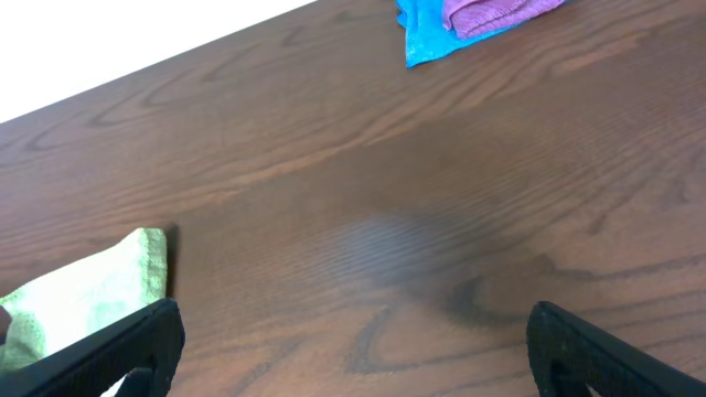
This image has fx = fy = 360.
> Please give distance of the spot at pixel [645, 111] from the spot at pixel [481, 212].
[A] 0.045 m
[B] 0.396 m
[C] 0.093 m
[D] 0.192 m
[D]
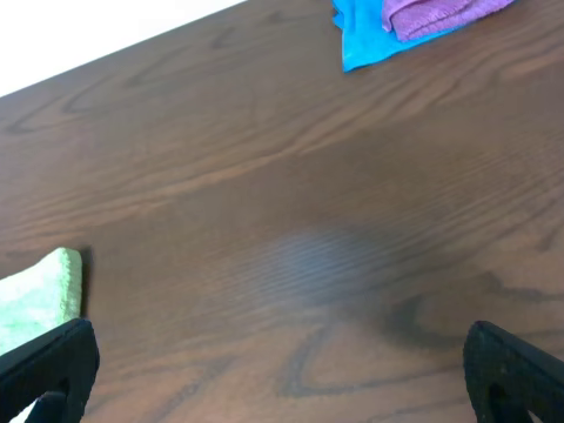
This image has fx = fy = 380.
> Please give distance of the spot at pixel [471, 62] from the spot at pixel [109, 85].
[A] 0.228 m
[B] 0.484 m
[B]
